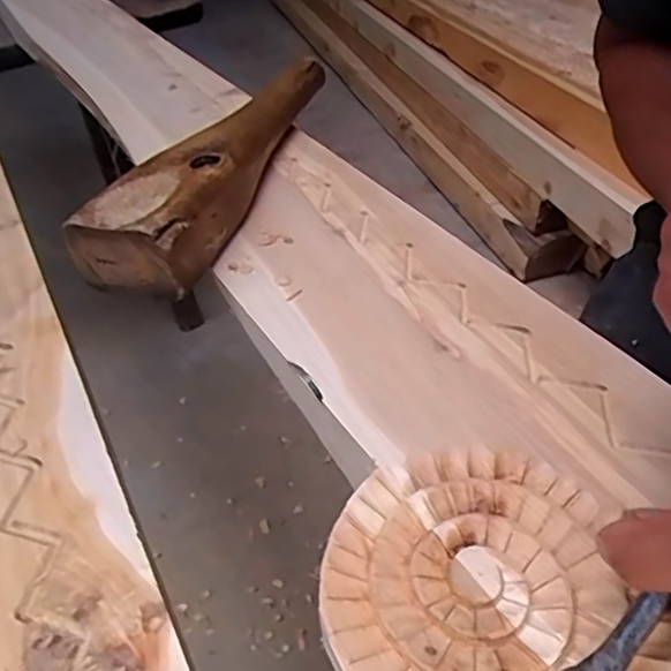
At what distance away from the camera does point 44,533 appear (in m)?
0.25

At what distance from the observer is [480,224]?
142.8 cm

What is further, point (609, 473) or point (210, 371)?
point (210, 371)

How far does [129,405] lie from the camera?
44.21 inches

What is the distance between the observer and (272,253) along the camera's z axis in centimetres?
38.3

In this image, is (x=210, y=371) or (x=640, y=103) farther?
(x=210, y=371)

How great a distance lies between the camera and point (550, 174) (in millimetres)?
1174

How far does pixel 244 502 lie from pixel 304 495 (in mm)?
89

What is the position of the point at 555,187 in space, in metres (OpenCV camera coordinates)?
(0.392, -0.265, 1.167)

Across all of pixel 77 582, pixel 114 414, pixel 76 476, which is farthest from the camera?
pixel 114 414

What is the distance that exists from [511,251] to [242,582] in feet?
2.74

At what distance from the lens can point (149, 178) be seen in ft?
1.22

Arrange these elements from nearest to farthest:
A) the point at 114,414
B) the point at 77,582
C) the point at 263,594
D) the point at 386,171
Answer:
1. the point at 77,582
2. the point at 263,594
3. the point at 114,414
4. the point at 386,171

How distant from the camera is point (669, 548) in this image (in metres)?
0.18

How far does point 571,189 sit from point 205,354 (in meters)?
0.72

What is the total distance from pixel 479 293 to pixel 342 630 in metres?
0.19

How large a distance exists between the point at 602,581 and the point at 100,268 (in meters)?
0.28

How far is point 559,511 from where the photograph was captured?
0.25 m

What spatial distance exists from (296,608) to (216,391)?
428 mm

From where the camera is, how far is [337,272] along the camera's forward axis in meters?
0.36

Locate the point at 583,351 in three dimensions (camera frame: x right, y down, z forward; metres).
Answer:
(0.116, 0.007, 0.305)

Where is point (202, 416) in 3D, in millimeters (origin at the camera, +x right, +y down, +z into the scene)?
(-223, 136, 1095)

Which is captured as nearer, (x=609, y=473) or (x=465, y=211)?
(x=609, y=473)
